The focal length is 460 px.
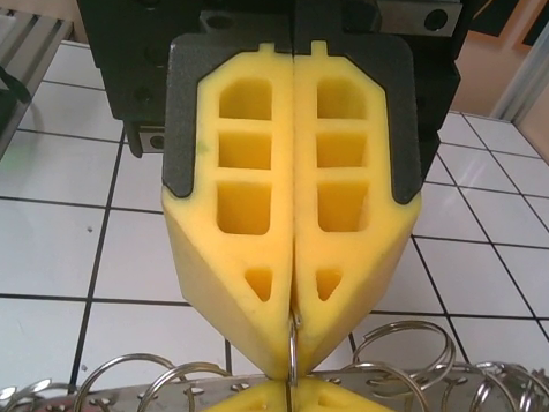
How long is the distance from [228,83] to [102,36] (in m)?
0.045

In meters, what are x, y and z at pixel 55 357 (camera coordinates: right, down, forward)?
(-0.142, 0.098, 0.290)

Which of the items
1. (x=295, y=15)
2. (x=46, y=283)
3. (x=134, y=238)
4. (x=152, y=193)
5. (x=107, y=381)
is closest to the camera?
(x=295, y=15)

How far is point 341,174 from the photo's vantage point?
0.090 meters

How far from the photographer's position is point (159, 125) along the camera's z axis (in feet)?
0.486

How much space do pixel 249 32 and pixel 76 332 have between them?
26.9cm

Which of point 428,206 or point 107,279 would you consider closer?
point 107,279

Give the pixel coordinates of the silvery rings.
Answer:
(192, 401)

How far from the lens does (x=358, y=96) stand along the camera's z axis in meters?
0.099

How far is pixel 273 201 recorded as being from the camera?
87 millimetres

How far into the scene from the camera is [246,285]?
8.2cm

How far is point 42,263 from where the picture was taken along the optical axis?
34.2cm

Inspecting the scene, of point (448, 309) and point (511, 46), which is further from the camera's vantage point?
point (511, 46)

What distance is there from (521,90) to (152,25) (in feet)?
2.674

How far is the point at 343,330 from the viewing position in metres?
0.089

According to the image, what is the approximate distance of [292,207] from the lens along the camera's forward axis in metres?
0.087

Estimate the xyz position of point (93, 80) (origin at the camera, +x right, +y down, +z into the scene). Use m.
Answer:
(-0.214, -0.148, 0.554)

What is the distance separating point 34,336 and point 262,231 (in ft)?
0.881
